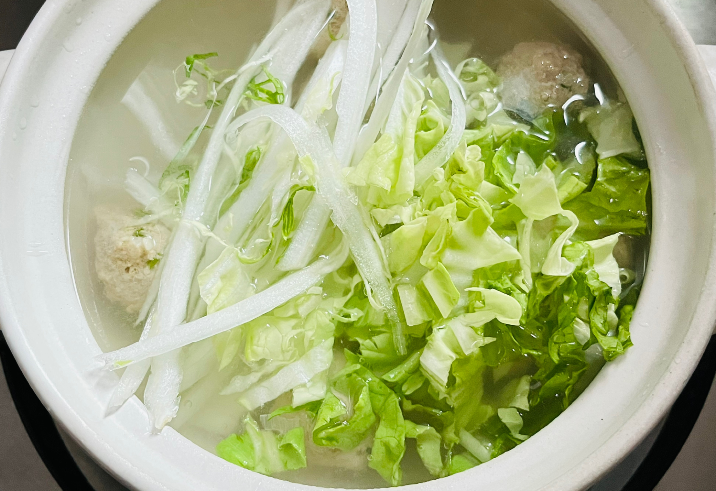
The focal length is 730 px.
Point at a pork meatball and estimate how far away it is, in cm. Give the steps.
Location: (127, 255)
Edges: (124, 212), (131, 313)
Span in the image = sqrt((131 - 124)**2 + (313 - 212)**2) = 101 px
Actual span ~ 3.6 cm
Depth = focal length * actual span / span in the image = 730 * 3.6 / 101 = 26.0 cm
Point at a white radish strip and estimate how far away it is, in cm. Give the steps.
Location: (226, 316)
Edges: (107, 367), (346, 258)
Span in the image = sqrt((346 - 107)**2 + (367 - 258)**2) = 263 px
Actual span ~ 8.9 cm
Depth = focal length * actual span / span in the image = 730 * 8.9 / 263 = 24.7 cm
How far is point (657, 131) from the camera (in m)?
0.236
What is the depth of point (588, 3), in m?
0.244
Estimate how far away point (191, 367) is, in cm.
25.9
